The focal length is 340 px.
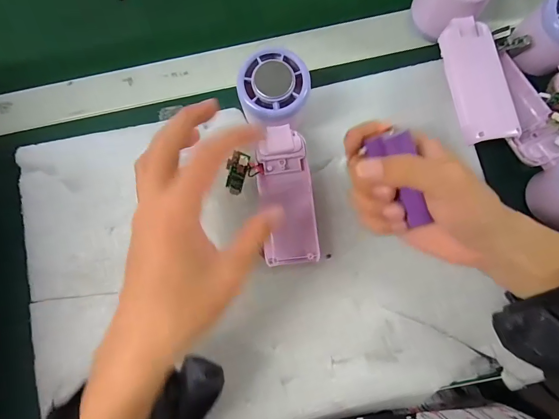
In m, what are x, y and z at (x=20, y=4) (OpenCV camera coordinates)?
(-0.357, -0.282, 0.467)

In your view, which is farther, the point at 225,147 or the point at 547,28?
the point at 547,28

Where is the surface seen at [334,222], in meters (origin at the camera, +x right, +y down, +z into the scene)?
(0.048, 0.011, 0.298)

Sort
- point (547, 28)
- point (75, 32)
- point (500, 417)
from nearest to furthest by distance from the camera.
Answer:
point (500, 417), point (547, 28), point (75, 32)

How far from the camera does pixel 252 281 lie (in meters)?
0.285

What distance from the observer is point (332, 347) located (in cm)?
28.1

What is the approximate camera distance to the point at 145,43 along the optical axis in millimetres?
588

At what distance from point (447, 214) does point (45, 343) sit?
33.5 cm

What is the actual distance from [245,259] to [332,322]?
0.406ft

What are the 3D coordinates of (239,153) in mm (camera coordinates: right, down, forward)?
(-32, -44, 268)

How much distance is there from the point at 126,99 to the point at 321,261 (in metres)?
0.247

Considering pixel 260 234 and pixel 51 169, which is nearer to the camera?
pixel 260 234

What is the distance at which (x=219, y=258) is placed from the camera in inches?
7.45

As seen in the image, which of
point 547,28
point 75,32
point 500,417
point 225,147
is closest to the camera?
point 225,147

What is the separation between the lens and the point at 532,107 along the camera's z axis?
0.954 ft

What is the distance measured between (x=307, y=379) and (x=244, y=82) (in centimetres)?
24.2

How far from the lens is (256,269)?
0.941ft

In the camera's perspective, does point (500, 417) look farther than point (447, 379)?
No

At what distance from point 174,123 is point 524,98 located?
11.53 inches

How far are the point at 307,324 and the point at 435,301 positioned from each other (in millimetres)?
107

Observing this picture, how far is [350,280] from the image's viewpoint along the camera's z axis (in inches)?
11.33

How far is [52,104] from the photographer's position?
335mm

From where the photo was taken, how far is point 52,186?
304mm
